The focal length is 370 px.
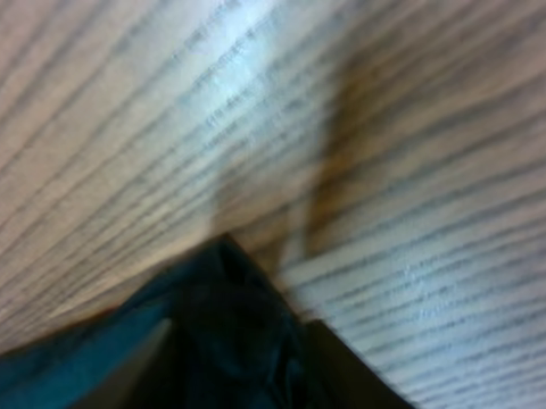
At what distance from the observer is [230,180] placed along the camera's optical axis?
10.8 centimetres

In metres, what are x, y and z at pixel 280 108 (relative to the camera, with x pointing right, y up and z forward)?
(0.002, 0.026, 0.099)

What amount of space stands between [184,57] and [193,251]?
5.8 centimetres

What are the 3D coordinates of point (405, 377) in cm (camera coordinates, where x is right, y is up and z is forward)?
(4.4, -5.8, 12.6)

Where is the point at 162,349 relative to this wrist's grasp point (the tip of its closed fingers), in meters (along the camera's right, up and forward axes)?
(-0.014, 0.005, -0.021)

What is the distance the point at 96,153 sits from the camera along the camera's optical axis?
4.29 inches

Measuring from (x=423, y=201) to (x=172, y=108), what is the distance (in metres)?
0.074

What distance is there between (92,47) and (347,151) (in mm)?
76

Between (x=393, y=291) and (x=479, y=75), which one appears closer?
(x=479, y=75)

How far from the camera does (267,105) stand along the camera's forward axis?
3.90 inches

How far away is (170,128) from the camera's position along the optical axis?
104 millimetres

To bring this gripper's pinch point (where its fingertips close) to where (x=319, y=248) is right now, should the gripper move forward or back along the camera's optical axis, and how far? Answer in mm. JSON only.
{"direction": "forward", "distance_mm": 18}

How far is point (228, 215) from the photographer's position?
4.40 inches

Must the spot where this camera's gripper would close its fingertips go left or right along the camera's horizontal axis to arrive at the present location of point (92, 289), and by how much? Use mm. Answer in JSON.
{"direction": "left", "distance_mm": 56}

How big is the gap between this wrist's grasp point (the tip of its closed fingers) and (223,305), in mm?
14

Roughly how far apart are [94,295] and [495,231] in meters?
0.129

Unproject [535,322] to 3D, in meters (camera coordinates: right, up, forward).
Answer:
(0.076, -0.034, 0.114)

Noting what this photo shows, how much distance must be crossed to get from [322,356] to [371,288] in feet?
0.151

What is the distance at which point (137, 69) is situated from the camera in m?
0.099

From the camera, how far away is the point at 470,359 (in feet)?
0.396

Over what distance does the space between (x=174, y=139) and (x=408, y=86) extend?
0.064 m

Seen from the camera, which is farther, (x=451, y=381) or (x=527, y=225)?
(x=451, y=381)

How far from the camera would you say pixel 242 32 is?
0.093 meters

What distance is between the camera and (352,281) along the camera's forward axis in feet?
0.378

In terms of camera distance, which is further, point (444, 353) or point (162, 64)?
point (444, 353)
